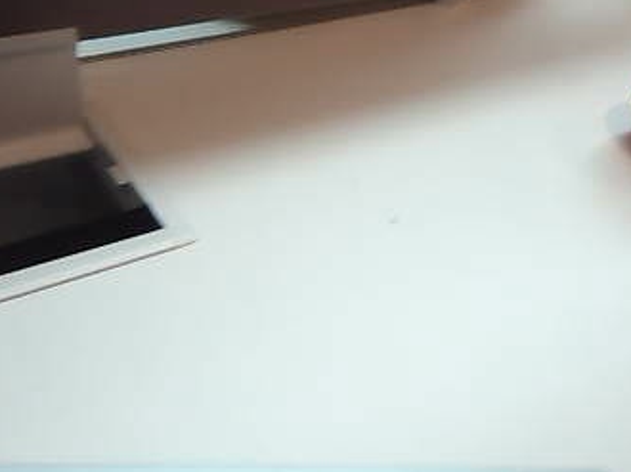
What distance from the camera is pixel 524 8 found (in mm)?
690

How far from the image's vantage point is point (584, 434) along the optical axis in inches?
15.63

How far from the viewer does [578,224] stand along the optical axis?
20.00 inches

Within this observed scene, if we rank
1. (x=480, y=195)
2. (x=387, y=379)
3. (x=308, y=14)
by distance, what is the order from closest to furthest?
(x=387, y=379)
(x=480, y=195)
(x=308, y=14)

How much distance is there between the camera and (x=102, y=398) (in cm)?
36.0

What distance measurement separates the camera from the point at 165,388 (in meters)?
0.369

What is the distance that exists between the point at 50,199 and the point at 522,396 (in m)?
0.250

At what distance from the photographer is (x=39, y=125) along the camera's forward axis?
465 millimetres

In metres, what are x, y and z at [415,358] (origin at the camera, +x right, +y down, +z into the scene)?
(0.048, 0.058, 0.409)

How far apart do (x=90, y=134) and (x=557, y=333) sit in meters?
0.269

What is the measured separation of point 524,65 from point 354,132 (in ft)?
0.569

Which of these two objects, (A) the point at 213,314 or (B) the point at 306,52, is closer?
(A) the point at 213,314

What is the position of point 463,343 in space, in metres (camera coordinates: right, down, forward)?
(0.073, 0.053, 0.423)

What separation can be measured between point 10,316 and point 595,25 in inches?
20.41

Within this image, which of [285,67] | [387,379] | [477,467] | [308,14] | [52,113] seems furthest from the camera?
[308,14]

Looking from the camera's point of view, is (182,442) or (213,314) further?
(213,314)

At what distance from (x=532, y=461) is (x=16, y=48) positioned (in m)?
0.314

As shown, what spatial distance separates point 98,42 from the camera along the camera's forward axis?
0.535 metres

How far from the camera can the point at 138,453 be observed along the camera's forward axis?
34.4 centimetres

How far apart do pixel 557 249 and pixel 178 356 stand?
8.99 inches

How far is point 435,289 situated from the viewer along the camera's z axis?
1.460ft

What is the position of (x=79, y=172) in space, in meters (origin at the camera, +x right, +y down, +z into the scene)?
(-0.122, -0.033, 0.454)

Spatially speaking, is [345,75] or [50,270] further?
[345,75]
